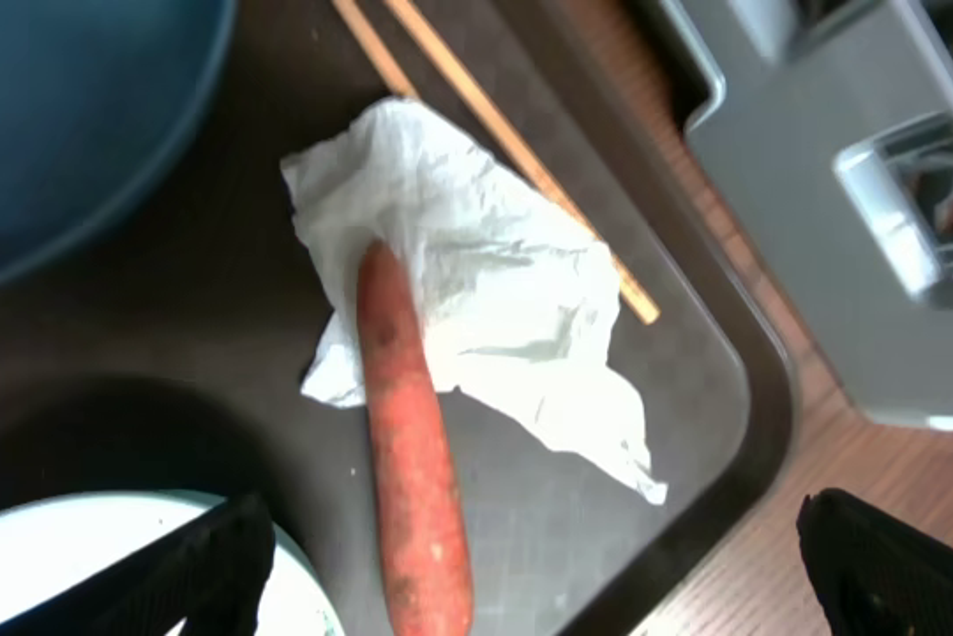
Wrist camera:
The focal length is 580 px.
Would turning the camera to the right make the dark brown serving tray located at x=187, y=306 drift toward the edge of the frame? yes
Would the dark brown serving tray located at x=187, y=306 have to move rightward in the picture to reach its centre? yes
